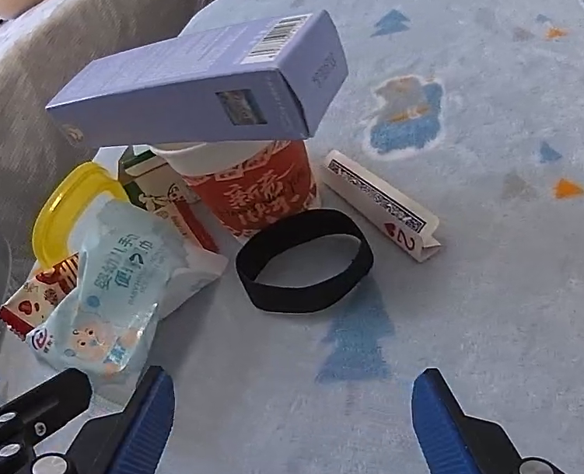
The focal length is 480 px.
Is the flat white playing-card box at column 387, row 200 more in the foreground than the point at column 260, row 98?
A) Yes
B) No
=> B
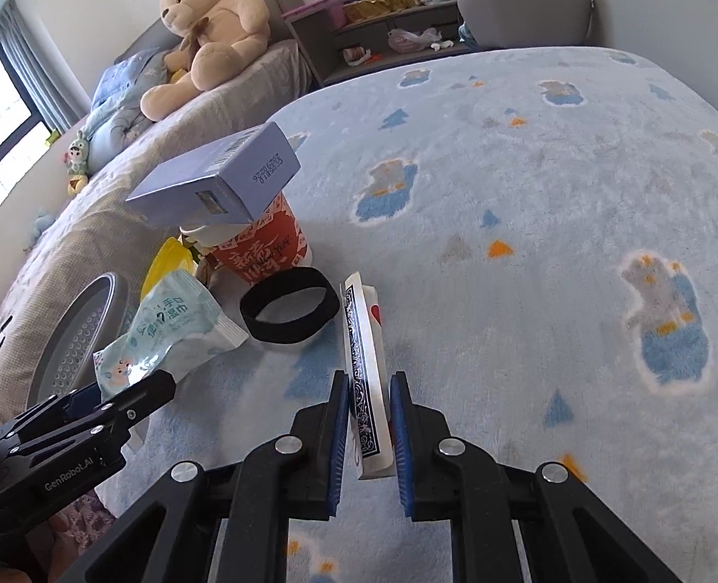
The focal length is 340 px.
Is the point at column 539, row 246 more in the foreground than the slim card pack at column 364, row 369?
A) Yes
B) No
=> B
